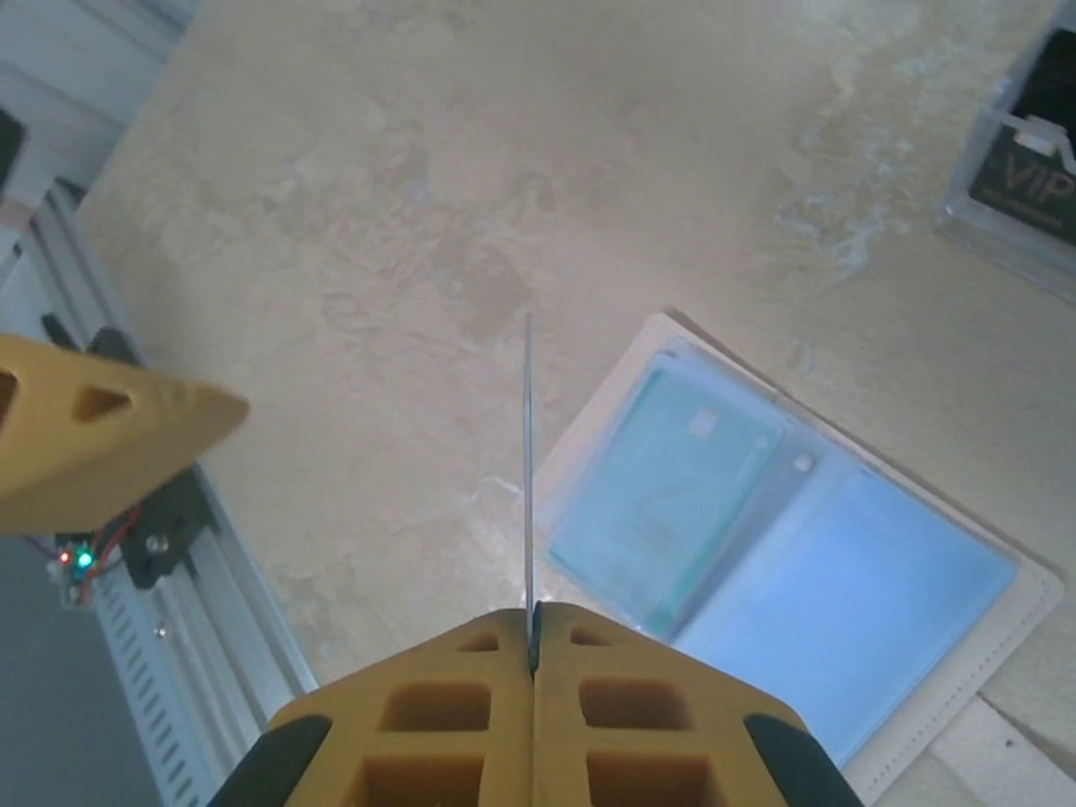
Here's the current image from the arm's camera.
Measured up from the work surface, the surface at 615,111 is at 0.0 cm.
